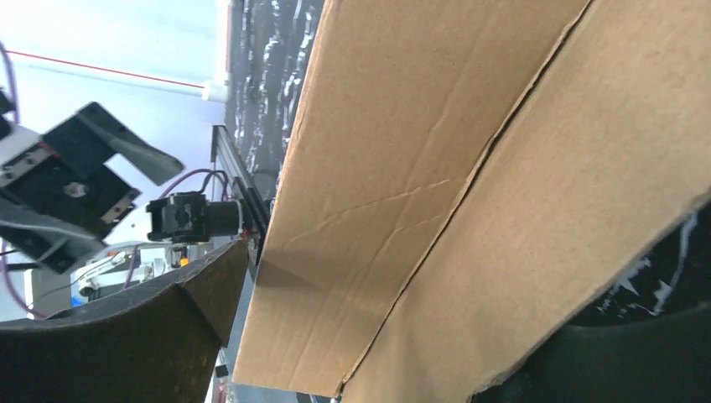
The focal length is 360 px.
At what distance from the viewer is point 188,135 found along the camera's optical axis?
829 millimetres

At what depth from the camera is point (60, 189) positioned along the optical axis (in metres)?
0.338

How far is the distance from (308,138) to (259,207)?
0.510 meters

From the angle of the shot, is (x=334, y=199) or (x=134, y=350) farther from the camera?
(x=334, y=199)

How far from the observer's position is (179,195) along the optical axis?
0.578 meters

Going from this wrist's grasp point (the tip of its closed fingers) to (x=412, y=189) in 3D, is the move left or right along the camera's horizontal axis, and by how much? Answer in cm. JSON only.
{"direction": "right", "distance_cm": 2.5}

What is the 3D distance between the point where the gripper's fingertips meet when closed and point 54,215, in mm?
325

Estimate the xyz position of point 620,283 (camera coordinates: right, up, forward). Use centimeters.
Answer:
(10.9, -3.2, 14.9)

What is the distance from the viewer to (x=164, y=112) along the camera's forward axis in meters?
0.779

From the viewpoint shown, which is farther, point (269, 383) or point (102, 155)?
point (102, 155)

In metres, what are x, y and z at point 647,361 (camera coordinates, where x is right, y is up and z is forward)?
(0.037, -0.020, 0.046)

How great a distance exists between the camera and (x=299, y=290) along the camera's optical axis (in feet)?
0.448

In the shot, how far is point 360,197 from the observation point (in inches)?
4.51

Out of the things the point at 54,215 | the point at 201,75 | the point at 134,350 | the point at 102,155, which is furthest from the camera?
the point at 201,75

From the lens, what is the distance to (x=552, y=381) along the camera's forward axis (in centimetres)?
6.3

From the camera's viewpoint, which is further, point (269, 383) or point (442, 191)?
point (269, 383)

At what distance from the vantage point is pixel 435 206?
11.5 cm

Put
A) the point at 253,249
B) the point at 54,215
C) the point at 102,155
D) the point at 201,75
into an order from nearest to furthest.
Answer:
the point at 54,215, the point at 102,155, the point at 253,249, the point at 201,75

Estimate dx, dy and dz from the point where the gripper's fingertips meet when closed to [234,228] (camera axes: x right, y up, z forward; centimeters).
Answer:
(-20.3, -2.3, 48.0)

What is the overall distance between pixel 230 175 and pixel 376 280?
2.210 feet

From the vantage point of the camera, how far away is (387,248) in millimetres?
125

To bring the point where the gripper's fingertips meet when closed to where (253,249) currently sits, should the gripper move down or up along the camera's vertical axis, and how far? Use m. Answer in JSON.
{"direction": "down", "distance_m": 0.057}

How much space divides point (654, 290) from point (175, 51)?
833mm

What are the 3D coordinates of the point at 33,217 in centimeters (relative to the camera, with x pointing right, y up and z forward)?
(-26.0, -0.9, 29.0)

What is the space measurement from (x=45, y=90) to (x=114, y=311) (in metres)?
0.825

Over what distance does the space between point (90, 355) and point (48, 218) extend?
304 mm

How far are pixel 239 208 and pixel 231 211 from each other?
0.046ft
